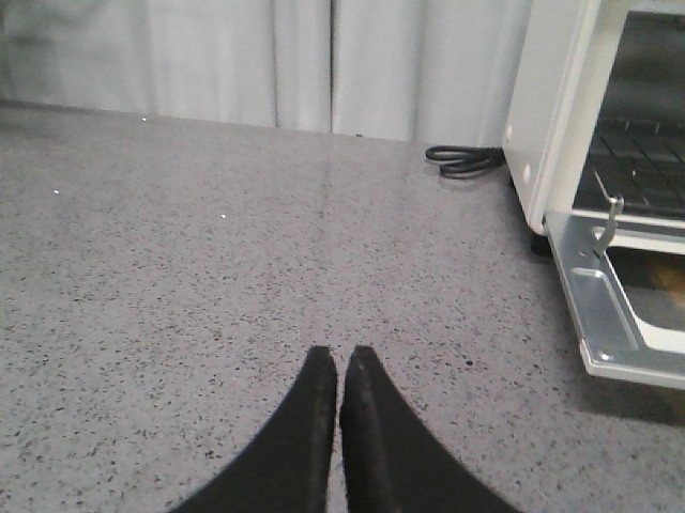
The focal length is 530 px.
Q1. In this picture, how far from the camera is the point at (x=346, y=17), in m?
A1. 0.607 metres, roughly.

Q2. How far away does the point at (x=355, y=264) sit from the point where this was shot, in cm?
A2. It's roughly 37.9 centimetres from the lens.

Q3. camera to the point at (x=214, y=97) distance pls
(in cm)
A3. 67.9 centimetres, roughly.

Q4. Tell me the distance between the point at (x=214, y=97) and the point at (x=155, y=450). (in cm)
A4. approx 53.0 centimetres

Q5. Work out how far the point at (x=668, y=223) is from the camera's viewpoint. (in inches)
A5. About 14.4 inches from the camera.

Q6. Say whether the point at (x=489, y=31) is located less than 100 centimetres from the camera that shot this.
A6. Yes

